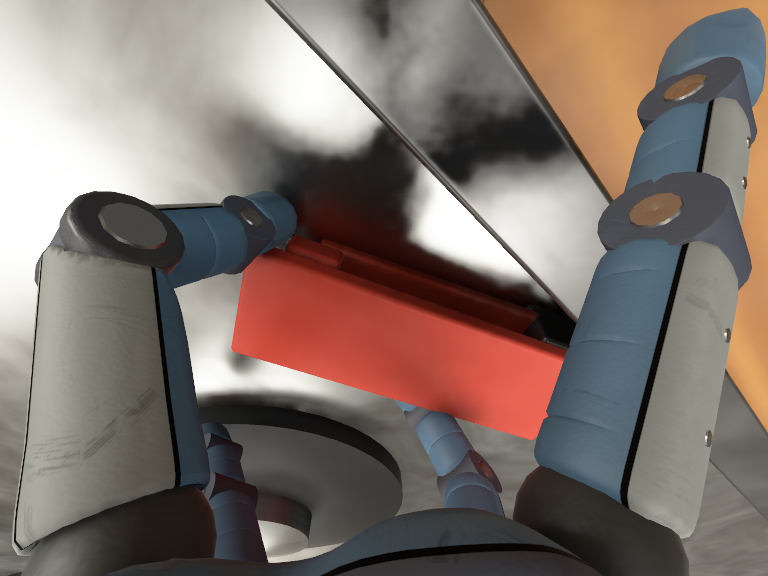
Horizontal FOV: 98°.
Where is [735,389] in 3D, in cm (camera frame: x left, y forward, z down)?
(-15.2, 14.3, 4.4)

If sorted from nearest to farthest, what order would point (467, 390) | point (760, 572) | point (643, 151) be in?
point (643, 151)
point (467, 390)
point (760, 572)

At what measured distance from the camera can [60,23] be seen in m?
0.09

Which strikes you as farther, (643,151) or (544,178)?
(544,178)

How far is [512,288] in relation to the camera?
0.14 metres

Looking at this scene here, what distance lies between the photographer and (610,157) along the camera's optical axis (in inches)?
6.38

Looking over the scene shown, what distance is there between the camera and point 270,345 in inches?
5.03

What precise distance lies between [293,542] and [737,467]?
10.57 inches

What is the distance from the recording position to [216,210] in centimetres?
8.2

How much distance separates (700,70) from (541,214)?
40mm

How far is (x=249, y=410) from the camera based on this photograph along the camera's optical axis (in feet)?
0.61

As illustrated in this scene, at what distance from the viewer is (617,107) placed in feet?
0.49

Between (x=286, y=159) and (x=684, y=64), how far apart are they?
10.5 cm

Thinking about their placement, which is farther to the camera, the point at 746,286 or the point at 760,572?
the point at 760,572

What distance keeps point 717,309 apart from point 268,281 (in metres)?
0.11

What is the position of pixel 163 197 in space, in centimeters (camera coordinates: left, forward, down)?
(7.8, 11.8, -3.2)

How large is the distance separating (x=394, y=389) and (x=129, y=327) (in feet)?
0.34

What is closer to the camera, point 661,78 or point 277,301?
point 661,78

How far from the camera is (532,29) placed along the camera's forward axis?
13.2cm

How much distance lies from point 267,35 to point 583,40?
0.410 ft

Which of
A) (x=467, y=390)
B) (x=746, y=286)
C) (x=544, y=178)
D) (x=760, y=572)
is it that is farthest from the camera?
(x=760, y=572)

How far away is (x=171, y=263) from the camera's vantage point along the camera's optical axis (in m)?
0.06

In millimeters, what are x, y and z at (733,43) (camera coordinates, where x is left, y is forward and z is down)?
(-70, 66, -49)
